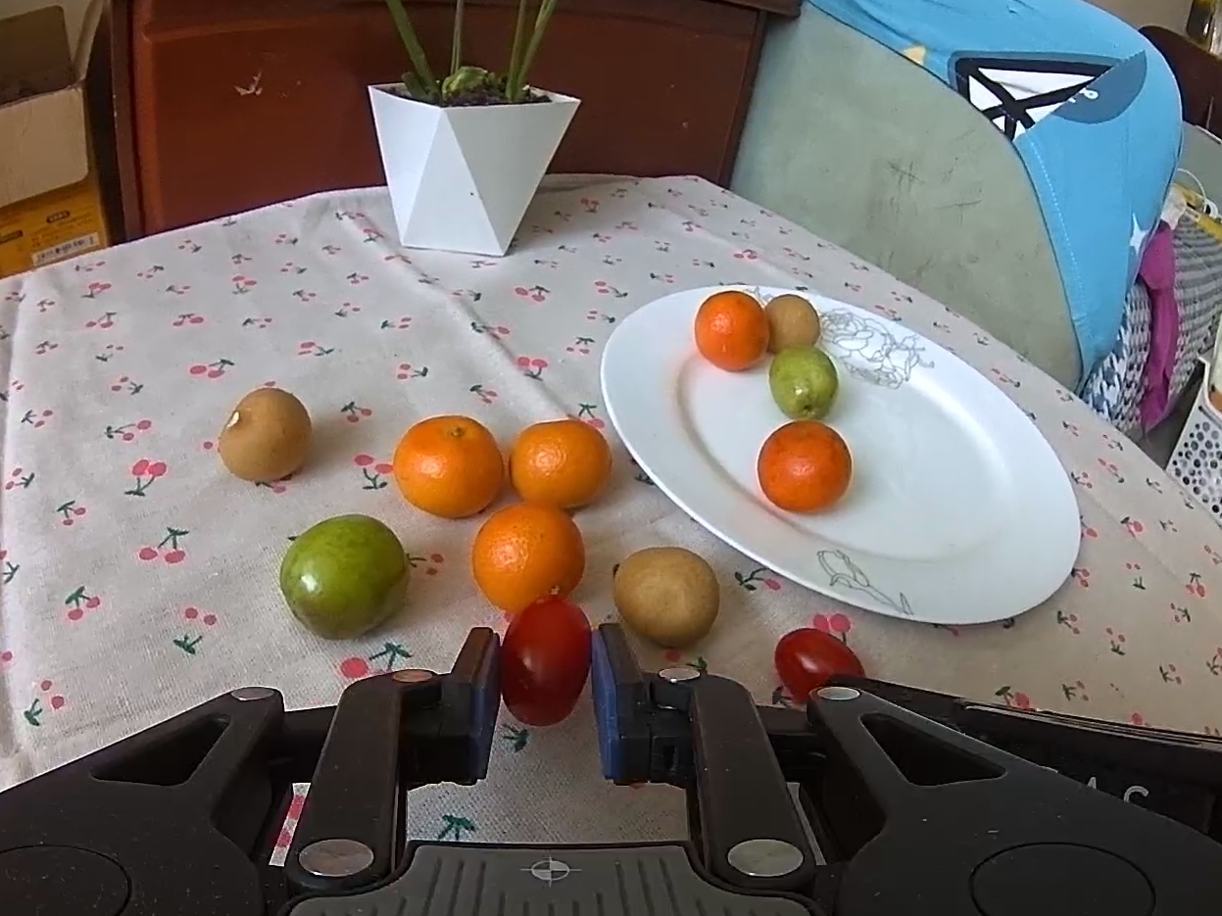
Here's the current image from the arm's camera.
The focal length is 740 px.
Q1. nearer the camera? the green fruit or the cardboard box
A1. The green fruit

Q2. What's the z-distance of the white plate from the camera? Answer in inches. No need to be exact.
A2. 10 inches

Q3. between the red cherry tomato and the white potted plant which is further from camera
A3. The white potted plant

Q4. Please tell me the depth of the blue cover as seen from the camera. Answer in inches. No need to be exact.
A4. 13 inches

